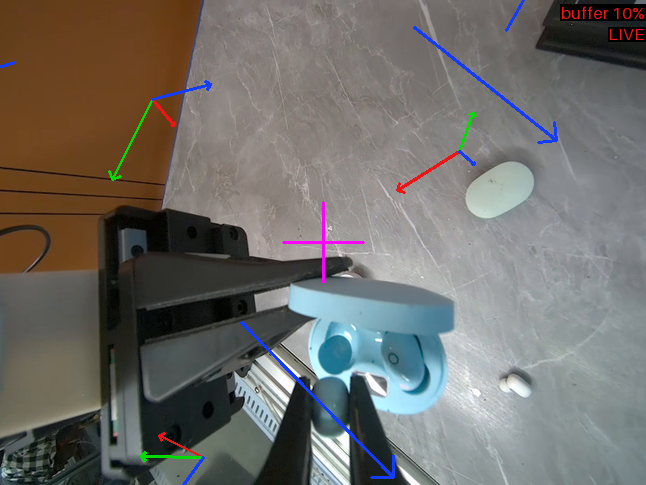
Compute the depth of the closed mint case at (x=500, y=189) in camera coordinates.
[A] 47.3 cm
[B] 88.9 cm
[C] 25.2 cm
C

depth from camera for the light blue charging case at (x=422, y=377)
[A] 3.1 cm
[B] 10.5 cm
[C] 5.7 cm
B

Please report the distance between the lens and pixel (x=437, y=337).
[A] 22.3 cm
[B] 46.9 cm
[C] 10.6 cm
C

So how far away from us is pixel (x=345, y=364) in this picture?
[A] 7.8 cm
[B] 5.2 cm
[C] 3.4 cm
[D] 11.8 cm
D

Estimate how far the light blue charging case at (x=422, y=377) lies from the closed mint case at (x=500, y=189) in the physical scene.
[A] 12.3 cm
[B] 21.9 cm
B

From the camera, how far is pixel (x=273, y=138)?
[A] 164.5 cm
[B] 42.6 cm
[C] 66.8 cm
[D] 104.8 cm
B

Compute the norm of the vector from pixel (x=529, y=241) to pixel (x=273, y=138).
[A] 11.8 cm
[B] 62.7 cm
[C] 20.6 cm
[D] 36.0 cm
D

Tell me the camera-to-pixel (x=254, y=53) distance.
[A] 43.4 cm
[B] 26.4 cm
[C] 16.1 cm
A

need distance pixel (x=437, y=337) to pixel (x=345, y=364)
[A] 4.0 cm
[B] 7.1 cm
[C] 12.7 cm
A

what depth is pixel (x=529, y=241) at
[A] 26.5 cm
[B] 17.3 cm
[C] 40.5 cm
A

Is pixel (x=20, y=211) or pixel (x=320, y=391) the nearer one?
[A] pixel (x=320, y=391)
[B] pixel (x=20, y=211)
A

